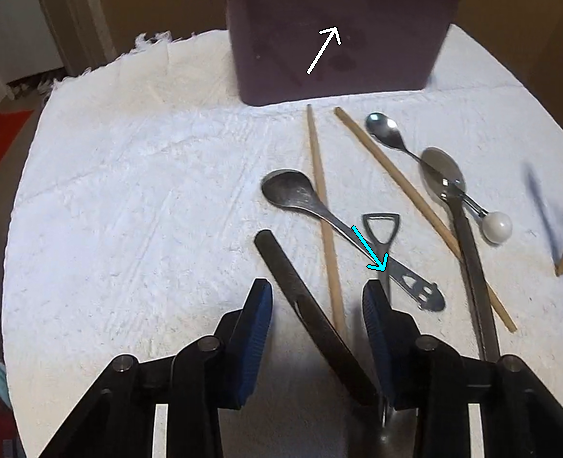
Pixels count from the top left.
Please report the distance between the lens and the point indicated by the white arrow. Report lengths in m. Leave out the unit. 0.170
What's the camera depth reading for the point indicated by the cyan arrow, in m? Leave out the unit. 0.160
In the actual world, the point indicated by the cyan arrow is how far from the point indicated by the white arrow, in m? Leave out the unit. 0.164
